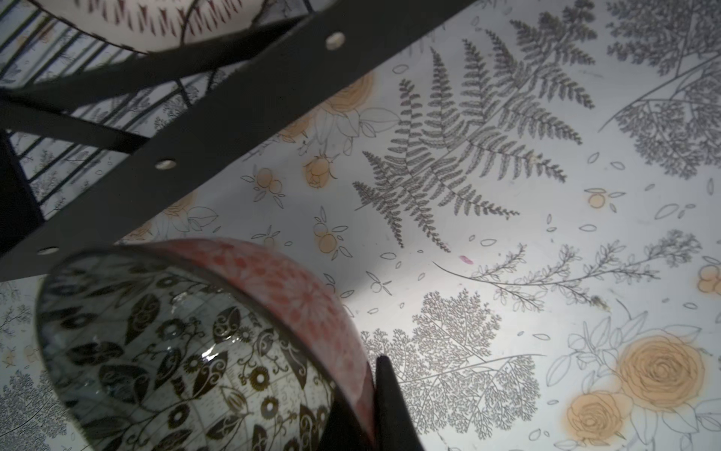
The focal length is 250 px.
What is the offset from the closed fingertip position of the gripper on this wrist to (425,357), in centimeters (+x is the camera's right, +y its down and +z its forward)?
(3.8, 2.8, 6.5)

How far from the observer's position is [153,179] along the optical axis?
0.413 ft

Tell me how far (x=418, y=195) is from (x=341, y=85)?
7.1 cm

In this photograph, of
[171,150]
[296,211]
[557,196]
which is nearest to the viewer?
[171,150]

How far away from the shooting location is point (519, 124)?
0.141 metres

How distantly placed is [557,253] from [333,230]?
5.15 inches

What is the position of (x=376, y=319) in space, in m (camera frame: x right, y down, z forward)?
(0.008, 0.058, 0.165)

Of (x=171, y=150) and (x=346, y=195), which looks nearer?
(x=171, y=150)

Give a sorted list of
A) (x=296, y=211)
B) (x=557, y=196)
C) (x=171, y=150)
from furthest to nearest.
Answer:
1. (x=296, y=211)
2. (x=557, y=196)
3. (x=171, y=150)

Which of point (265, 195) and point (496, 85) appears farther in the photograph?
point (265, 195)

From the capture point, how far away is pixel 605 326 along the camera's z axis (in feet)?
0.457

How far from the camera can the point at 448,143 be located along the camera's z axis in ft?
0.488

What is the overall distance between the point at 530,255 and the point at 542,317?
0.034 m

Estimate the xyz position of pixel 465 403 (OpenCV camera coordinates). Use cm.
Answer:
(6.3, 10.4, 15.7)

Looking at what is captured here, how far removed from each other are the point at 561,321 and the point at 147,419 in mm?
213

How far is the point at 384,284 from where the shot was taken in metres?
0.162

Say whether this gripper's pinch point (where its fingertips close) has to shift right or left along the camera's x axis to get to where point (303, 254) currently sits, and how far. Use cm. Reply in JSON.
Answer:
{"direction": "left", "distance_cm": 4.1}

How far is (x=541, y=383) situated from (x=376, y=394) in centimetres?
13.1

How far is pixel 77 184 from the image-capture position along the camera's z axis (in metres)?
0.205

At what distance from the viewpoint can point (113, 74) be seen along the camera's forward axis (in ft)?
0.258

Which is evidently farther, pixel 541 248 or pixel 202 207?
pixel 202 207

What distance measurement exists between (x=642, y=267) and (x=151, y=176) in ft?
0.834

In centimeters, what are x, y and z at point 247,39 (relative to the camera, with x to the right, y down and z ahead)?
(-4.1, -6.1, 9.0)

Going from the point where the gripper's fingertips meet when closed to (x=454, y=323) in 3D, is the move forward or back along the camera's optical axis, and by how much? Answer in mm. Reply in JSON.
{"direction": "forward", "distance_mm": 60}

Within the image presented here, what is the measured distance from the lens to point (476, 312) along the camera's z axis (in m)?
0.152

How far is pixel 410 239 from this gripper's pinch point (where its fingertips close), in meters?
0.080

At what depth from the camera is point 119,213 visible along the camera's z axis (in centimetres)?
14.0
